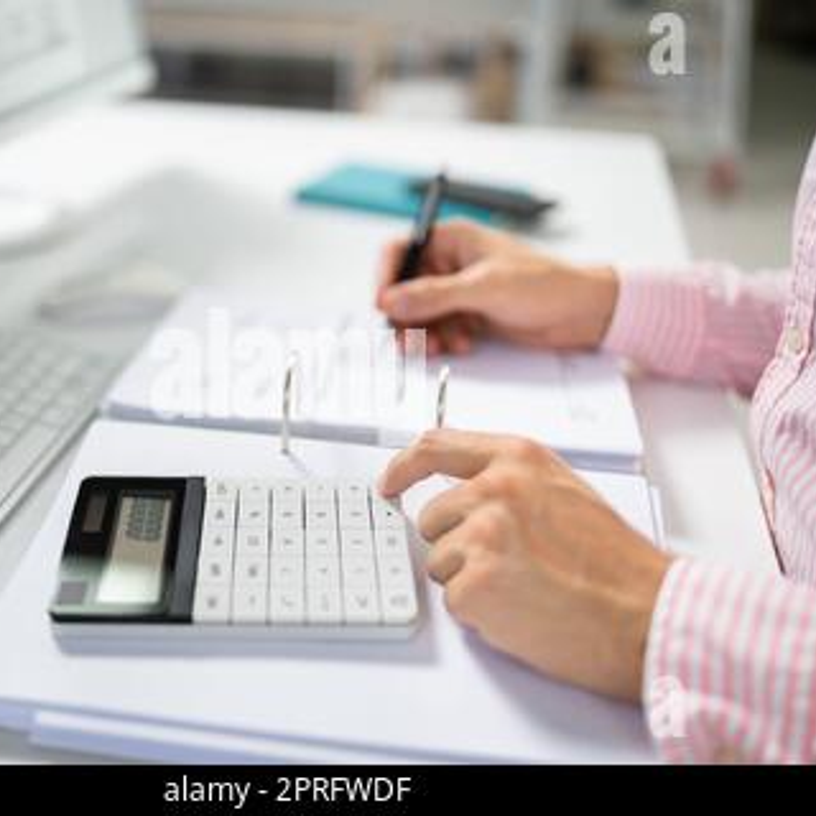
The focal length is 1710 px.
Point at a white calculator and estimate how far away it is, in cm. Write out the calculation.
Location: (235, 562)
Edge pixels: (62, 557), (411, 564)
Size in pixels = √((411 - 62)² + (564 - 557)²) = 349 px
Physical size ≈ 17.2 cm
Depth = focal length × physical size / size in pixels = 1710 × 17.2 / 349 = 84.3 cm
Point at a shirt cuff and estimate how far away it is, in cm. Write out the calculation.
Location: (735, 666)
Edge pixels: (728, 761), (743, 572)
Size in pixels = √((743 - 728)² + (761 - 572)²) = 190 px
Physical size ≈ 8.6 cm
Depth = focal length × physical size / size in pixels = 1710 × 8.6 / 190 = 77.4 cm
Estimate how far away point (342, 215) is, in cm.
135.9
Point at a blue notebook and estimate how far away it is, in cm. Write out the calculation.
Location: (381, 192)
Edge pixels: (307, 184), (490, 212)
Size in pixels = √((490 - 307)² + (212 - 184)²) = 185 px
Physical size ≈ 15.1 cm
Depth = focal length × physical size / size in pixels = 1710 × 15.1 / 185 = 139.6 cm
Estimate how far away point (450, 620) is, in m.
0.827
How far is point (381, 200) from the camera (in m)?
1.368
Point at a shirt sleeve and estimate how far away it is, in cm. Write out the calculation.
Location: (699, 322)
Edge pixels: (613, 320), (781, 325)
Size in pixels = √((781 - 613)² + (325 - 320)²) = 168 px
Physical size ≈ 10.6 cm
Depth = focal length × physical size / size in pixels = 1710 × 10.6 / 168 = 107.9 cm
